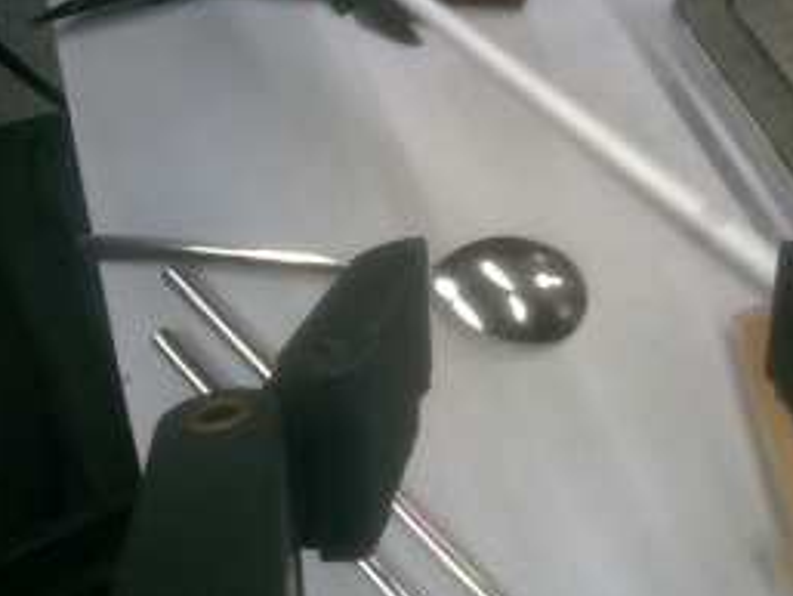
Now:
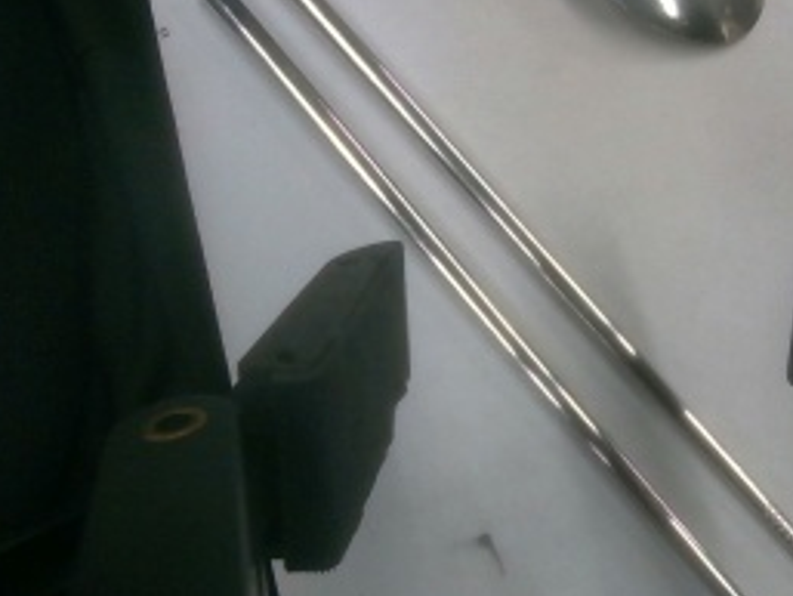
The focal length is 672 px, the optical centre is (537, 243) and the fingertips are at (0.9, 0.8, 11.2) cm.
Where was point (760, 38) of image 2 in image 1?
[588, 330]
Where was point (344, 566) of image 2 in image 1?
out of view
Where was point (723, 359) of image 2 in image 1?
out of view
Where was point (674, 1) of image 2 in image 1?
[519, 306]
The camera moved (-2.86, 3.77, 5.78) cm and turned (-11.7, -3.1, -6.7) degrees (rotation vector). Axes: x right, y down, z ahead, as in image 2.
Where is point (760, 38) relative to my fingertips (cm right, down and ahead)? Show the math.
In image 1: (588, 330)
Lens distortion: small
With the camera's turn undone = (588, 330) rotated by (11.7, 3.1, 6.7) degrees = (622, 200)
Disparity in y = 200 - 38 = 162 px
Pixels from centre = 200 - 243 = -43 px
Depth = (focal length × move down - pixels from centre × move ahead) / disparity = (672 × 3.77 - (-43) × 5.78) / 162 = (2533.44 - (-248.54)) / 162 = 2781.98 / 162 = 17.2 cm
Right of the camera = (x - centre x) × depth / focal length = (760 - 537) × 17.2 / 672 = 5.7 cm
Down from the camera = (y - centre y) × depth / focal length = (38 - 243) × 17.2 / 672 = -5.2 cm
Offset = (right, down, depth) - fingertips = (5.7, -5.2, 17.2) - (0.9, 0.8, 11.2) = (4.8, -6.0, 6.0) cm
Would the fingertips close on that exact spot? no
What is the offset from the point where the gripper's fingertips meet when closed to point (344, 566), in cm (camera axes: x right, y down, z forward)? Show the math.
In image 1: out of view, so can't triangulate
Depth by eye ≈ 14.4 cm
Right of the camera = (x - centre x) × depth / focal length = (344 - 537) × 14.4 / 672 = -4.1 cm
Down from the camera = (y - centre y) × depth / focal length = (566 - 243) × 14.4 / 672 = 6.9 cm
Offset = (right, down, depth) - fingertips = (-4.1, 6.9, 14.4) - (0.9, 0.8, 11.2) = (-5.0, 6.1, 3.2) cm
Would the fingertips close on that exact spot? no
